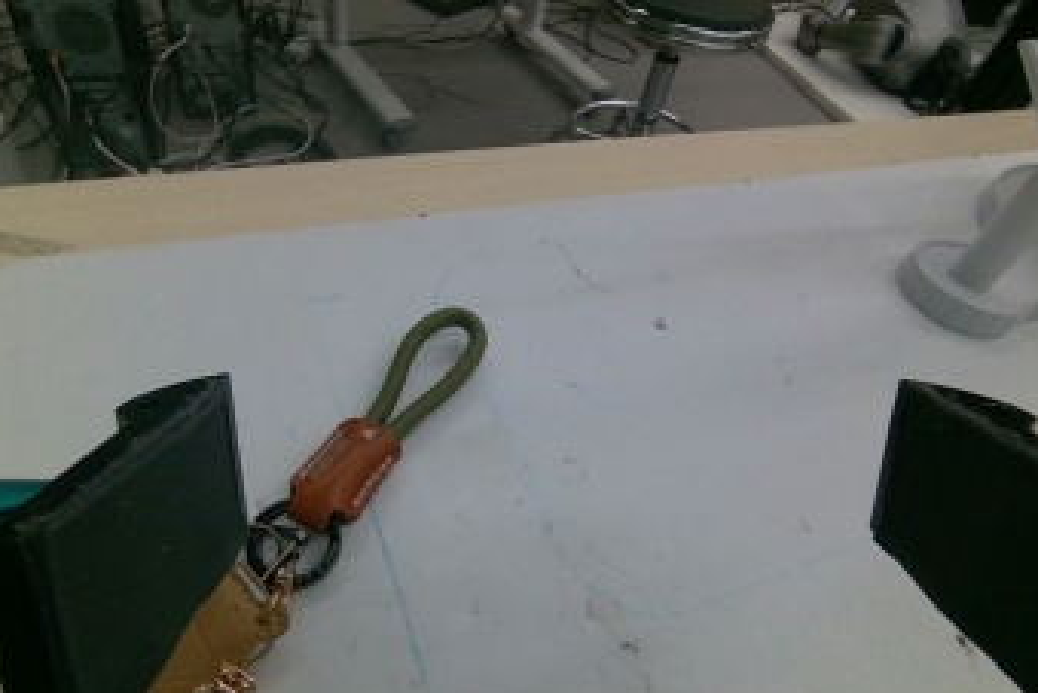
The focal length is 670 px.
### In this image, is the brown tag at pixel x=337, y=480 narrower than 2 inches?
yes

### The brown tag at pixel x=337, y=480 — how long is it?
1.6 inches

